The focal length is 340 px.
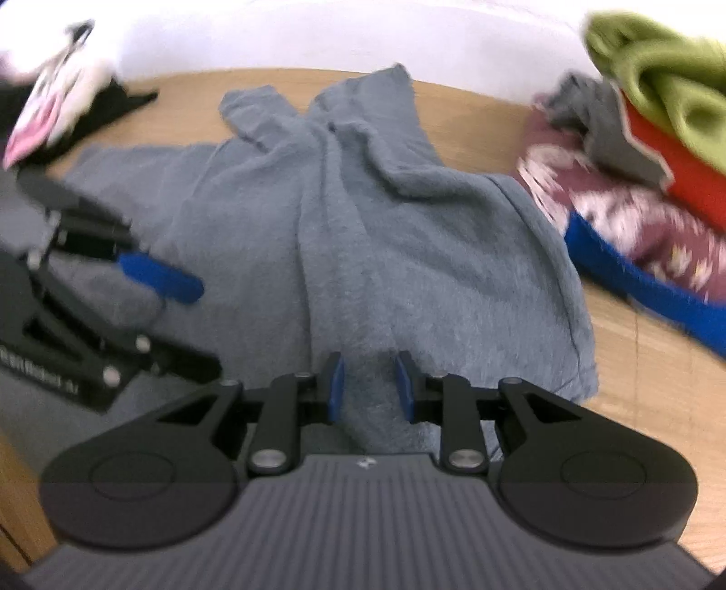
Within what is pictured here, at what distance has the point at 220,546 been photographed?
37mm

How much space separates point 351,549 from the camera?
1.53 inches

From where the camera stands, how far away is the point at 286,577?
34mm

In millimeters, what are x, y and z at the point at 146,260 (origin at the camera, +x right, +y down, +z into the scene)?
(-126, -25, 158)

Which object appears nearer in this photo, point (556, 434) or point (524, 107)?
point (556, 434)

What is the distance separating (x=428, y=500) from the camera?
48 millimetres

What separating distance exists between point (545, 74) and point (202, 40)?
0.705 meters

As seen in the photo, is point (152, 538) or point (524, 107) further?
point (524, 107)

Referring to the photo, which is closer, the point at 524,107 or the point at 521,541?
the point at 521,541

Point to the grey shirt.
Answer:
(409,254)

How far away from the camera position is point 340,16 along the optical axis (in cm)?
41.7

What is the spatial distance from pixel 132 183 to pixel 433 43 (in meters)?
0.482

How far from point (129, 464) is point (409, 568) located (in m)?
0.055

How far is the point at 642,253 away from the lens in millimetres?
162

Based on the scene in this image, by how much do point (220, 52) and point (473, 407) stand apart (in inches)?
31.95

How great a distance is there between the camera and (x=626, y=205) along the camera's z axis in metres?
0.157

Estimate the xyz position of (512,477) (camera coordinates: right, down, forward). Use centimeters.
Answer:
(2.6, 3.1, 5.1)

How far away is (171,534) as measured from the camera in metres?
0.037
